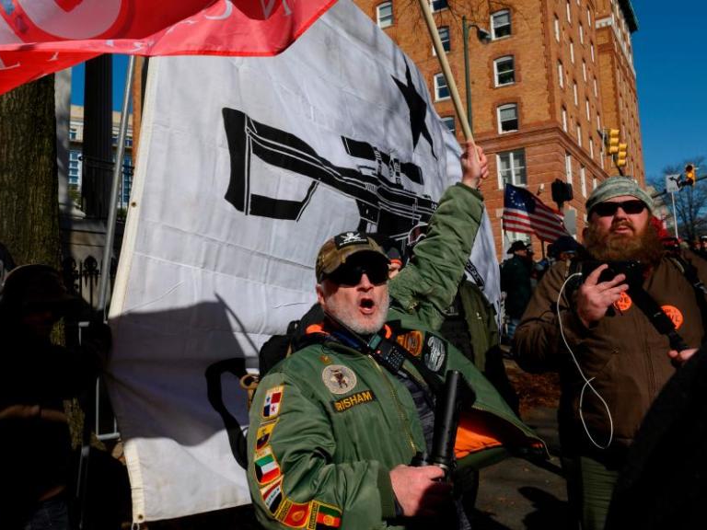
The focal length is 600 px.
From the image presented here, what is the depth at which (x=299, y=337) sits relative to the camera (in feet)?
7.51

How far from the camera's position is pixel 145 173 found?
98.3 inches

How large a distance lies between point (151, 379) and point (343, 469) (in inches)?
45.1

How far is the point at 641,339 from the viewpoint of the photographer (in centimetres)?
245

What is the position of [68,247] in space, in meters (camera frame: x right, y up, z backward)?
(-3.73, 0.23, -7.62)

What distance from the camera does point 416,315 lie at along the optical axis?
3016 millimetres

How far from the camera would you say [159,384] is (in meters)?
2.49

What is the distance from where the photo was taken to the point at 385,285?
2223 millimetres

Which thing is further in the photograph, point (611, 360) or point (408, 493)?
point (611, 360)

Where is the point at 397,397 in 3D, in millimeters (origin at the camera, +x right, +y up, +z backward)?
(144, -440, -1993)

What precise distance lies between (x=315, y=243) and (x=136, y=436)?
65.3 inches

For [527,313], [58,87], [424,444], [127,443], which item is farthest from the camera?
[58,87]

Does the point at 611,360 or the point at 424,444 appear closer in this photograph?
the point at 424,444

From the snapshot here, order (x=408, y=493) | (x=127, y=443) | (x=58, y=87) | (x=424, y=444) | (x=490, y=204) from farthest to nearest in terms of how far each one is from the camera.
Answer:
(x=490, y=204), (x=58, y=87), (x=127, y=443), (x=424, y=444), (x=408, y=493)

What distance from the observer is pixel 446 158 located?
640 centimetres

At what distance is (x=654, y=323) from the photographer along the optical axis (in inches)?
96.6

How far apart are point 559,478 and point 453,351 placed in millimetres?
3539

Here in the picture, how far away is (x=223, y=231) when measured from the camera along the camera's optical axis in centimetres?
284

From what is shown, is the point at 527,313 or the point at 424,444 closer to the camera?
the point at 424,444

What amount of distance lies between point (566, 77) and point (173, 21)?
36783mm

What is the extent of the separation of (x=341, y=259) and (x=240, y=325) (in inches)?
38.4

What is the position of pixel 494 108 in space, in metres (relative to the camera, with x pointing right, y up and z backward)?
(7.68, 8.55, -32.89)

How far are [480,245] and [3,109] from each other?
4.65 m
